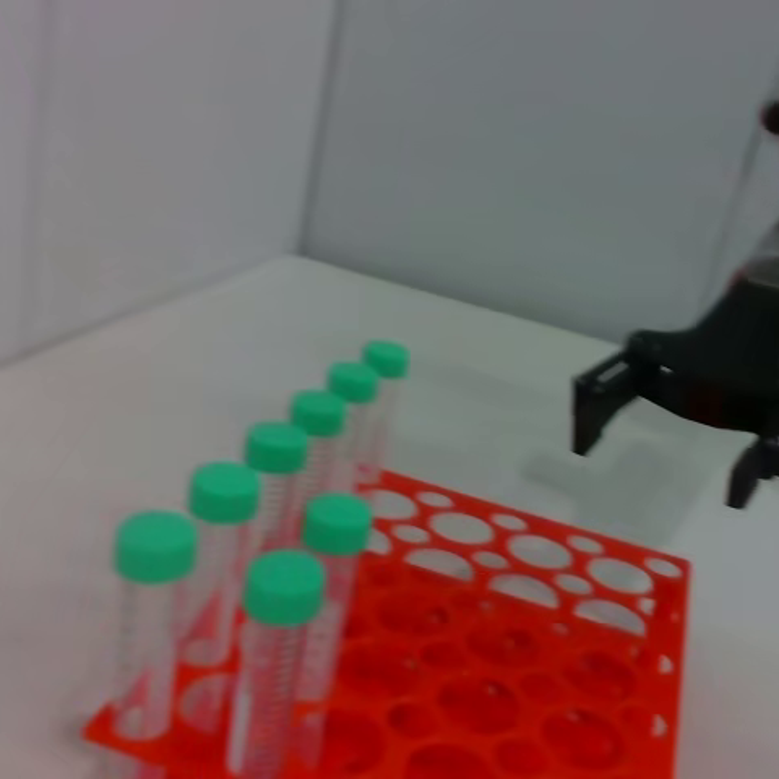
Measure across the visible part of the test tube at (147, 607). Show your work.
Physical size ≈ 6.9 cm
Edges: (131, 739), (160, 512)
Size in pixels = √((160 - 131)² + (739 - 512)²) = 229 px
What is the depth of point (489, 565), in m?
0.42
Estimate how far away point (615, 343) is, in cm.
91.5
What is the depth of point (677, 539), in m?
0.59
